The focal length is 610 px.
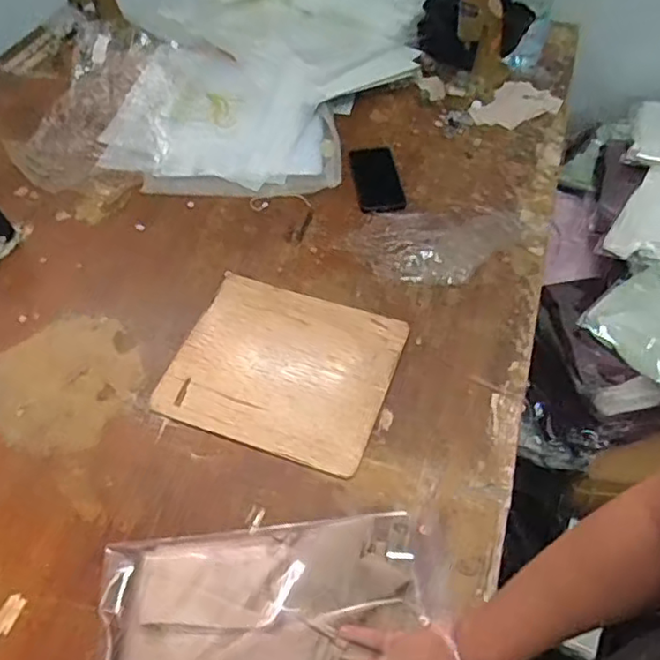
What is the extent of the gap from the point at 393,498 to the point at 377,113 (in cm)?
76.6

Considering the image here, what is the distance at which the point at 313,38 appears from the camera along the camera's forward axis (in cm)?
139.5

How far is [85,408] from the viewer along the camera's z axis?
0.792 metres

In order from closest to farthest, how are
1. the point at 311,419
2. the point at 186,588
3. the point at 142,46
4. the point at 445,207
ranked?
the point at 186,588 → the point at 311,419 → the point at 445,207 → the point at 142,46

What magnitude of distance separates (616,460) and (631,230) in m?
0.467

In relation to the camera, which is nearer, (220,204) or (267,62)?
(220,204)

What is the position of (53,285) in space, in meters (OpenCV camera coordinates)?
(-0.416, -0.067, 0.914)

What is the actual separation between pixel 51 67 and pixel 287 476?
1.049m

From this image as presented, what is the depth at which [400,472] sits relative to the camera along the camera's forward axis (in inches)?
28.82

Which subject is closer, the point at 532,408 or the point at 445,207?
the point at 445,207

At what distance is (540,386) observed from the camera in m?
1.278

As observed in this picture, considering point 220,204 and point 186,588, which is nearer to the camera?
point 186,588

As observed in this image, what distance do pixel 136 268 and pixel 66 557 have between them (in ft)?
1.436

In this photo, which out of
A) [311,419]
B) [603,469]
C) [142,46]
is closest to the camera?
[311,419]

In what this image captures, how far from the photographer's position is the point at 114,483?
0.731 meters

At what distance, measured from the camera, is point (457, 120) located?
115.4 centimetres

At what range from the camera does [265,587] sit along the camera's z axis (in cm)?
62.1

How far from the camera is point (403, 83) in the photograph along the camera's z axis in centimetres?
121.0

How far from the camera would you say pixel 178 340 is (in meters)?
0.849

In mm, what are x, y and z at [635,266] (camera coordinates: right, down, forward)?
(606, -125, 1206)

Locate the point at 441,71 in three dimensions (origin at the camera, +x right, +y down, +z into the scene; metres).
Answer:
(0.227, -0.524, 1.234)

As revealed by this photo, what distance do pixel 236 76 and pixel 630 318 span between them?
88.9 cm

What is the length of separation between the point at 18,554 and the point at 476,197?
2.726 feet
